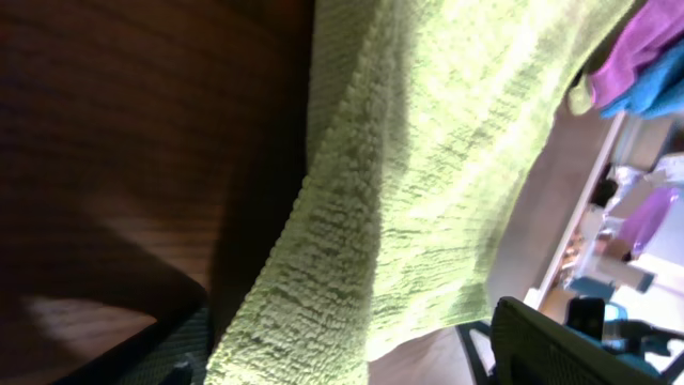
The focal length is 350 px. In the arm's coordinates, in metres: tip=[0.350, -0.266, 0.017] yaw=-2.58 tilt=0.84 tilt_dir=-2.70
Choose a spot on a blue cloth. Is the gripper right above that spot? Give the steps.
Blue cloth: pixel (652, 99)
Where the gripper would land: (341, 315)
Offset right in the picture ≈ 0.417 m
Offset up in the picture ≈ -0.018 m (measured parallel to the ground, though from here the point appears above the landing spot)
Picture right, in the arm's axes = (cos(yaw), sin(yaw)) = (cos(-2.58), sin(-2.58)) = (-0.846, -0.533)
Picture up, in the arm's axes = (-sin(yaw), cos(yaw)) = (0.533, -0.846)
Move = offset right · picture right + offset up · picture up = 0.417 · (-0.846, -0.533) + (-0.018) · (0.533, -0.846) = (-0.362, -0.207) m
Goal = tip + move = (0.350, -0.266) + (-0.362, -0.207) = (-0.012, -0.473) m
Distance to move = √((-0.362)² + (-0.207)²) = 0.417 m
Lined up (within 0.02 m)? 0.417 ≥ 0.02, so no
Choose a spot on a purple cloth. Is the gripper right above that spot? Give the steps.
Purple cloth: pixel (654, 28)
Where the gripper would land: (341, 315)
Offset right in the picture ≈ 0.371 m
Offset up in the picture ≈ 0.049 m
Picture right, in the arm's axes = (cos(yaw), sin(yaw)) = (cos(-2.58), sin(-2.58)) = (-0.846, -0.533)
Picture up, in the arm's axes = (-sin(yaw), cos(yaw)) = (0.533, -0.846)
Move = offset right · picture right + offset up · picture up = 0.371 · (-0.846, -0.533) + 0.049 · (0.533, -0.846) = (-0.288, -0.239) m
Goal = tip + move = (0.350, -0.266) + (-0.288, -0.239) = (0.062, -0.505) m
Distance to move = √((-0.288)² + (-0.239)²) = 0.374 m
Lined up (within 0.02 m)? 0.374 ≥ 0.02, so no
